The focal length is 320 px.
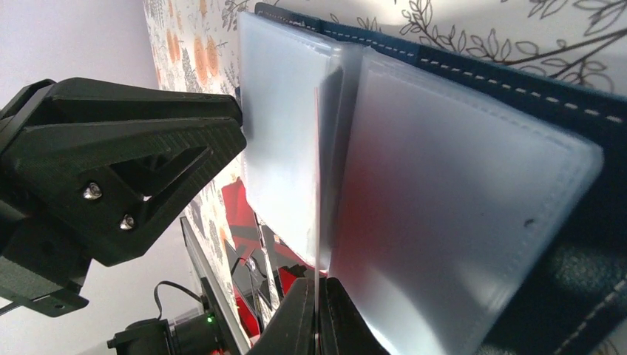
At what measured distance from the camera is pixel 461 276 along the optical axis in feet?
0.234

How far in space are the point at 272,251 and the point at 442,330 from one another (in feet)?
0.499

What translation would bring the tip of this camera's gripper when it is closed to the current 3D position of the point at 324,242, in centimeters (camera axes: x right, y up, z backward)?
(0.2, 1.1, -2.5)

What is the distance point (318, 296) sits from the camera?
0.262 ft

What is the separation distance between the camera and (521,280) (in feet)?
0.199

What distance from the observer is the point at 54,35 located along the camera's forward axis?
50.6 cm

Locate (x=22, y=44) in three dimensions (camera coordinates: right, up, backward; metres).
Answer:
(-0.456, 0.212, -0.491)

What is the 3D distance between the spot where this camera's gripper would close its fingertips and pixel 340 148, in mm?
45

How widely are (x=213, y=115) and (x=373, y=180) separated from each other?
0.090 metres

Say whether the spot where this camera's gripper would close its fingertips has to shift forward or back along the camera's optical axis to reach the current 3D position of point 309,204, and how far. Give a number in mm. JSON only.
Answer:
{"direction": "forward", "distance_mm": 30}

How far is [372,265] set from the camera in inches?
4.00

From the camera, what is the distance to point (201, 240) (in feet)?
1.732

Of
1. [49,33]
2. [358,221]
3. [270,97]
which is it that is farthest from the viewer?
[49,33]

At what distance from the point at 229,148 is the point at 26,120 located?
7.7 centimetres

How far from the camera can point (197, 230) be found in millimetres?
535

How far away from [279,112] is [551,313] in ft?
0.332

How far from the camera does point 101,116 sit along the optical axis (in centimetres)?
13.9

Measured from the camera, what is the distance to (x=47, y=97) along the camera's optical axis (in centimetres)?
13.2

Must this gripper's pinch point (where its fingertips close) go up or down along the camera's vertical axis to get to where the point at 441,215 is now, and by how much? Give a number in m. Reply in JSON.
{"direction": "up", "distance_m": 0.026}

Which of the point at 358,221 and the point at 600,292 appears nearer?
the point at 600,292

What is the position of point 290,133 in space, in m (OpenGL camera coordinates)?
(-0.009, 0.018, -0.122)

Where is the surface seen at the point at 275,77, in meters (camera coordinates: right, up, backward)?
(-0.015, 0.039, -0.119)

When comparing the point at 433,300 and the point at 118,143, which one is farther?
the point at 118,143

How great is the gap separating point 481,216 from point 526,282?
18 millimetres

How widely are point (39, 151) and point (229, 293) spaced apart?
33.8 centimetres

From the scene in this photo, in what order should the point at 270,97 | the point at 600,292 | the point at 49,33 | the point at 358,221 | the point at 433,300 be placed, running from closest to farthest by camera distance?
the point at 600,292
the point at 433,300
the point at 358,221
the point at 270,97
the point at 49,33

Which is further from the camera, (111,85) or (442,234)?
(111,85)
